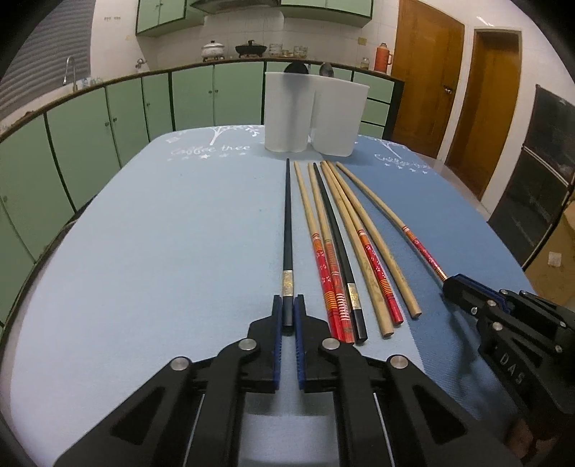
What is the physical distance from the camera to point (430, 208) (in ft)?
0.777

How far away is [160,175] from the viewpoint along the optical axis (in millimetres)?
244

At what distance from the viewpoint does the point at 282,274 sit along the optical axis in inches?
5.87

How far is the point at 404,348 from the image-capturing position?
0.112 meters

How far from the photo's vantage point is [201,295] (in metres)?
0.131

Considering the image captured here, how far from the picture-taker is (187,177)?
241mm

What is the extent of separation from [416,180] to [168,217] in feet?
1.120

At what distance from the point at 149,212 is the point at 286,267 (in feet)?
0.494

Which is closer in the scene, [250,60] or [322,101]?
[322,101]

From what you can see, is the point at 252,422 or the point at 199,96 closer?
the point at 252,422

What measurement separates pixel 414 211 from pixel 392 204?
31 mm

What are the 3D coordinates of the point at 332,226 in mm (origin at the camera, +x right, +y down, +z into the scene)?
(39, -15, 187)

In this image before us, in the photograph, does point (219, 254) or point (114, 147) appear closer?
point (219, 254)

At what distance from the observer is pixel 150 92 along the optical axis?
1.250m

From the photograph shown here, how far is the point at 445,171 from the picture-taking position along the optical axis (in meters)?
1.903

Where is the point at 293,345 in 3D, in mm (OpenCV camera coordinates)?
(3, 56, 113)

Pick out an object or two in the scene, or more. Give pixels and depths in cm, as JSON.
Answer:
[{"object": "black chopstick", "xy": [287, 222], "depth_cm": 18.4}, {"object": "blue tablecloth", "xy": [162, 252], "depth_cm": 15.4}]

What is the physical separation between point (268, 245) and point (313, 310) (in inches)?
2.42
